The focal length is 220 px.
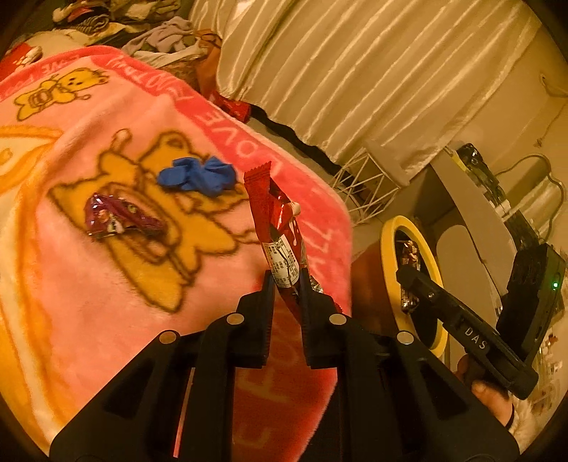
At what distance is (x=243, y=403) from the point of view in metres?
0.122

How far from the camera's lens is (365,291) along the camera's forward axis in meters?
0.291

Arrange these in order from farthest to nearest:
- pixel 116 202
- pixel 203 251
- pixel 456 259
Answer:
pixel 456 259
pixel 203 251
pixel 116 202

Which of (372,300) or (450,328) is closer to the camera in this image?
(450,328)

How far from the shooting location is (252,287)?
0.194 meters

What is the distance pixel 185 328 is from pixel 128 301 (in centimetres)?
4.7

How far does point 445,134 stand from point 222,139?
1.380 meters

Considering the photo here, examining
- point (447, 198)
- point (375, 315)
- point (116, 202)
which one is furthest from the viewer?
point (447, 198)

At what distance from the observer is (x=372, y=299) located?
0.903 feet

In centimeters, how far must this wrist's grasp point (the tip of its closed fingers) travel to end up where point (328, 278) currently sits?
13.9

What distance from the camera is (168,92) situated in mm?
256

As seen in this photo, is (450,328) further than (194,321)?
No

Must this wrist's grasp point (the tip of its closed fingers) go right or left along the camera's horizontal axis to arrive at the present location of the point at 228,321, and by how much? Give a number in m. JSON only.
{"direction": "left", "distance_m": 0.021}

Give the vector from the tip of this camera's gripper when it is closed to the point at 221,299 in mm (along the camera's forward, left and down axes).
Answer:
(41, 52, 26)

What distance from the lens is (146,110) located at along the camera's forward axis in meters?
0.228

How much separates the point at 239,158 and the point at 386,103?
3.922 ft

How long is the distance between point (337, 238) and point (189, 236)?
0.208 meters

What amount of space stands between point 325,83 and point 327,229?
1.171 metres

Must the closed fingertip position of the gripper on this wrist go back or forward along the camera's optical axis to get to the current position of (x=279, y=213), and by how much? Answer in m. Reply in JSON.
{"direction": "back", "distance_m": 0.024}

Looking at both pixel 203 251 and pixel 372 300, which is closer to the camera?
pixel 203 251

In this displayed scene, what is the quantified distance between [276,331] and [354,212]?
4.330 ft

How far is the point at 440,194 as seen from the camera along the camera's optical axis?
4.104ft

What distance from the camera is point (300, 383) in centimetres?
15.6

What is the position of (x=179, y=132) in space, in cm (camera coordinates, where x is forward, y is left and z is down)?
(24.8, 14.0, -12.6)

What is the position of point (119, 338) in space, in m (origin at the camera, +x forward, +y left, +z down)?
(0.102, 0.113, 0.077)

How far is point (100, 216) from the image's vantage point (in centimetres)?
12.8

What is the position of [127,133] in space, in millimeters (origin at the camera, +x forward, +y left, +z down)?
(200, 192, -115)
